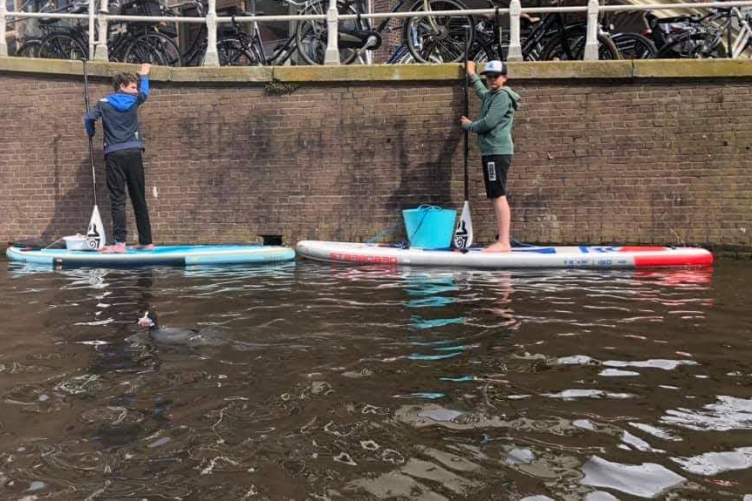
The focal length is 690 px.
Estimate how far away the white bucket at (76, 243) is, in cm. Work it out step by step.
Endpoints: (64, 243), (94, 241)
Actual size ≈ 34.0 cm
Size in the image = √((94 − 64)² + (243 − 241)²) = 30 px
Depth = focal length × actual size / size in the image = 690 × 34.0 / 30 = 782.0 cm
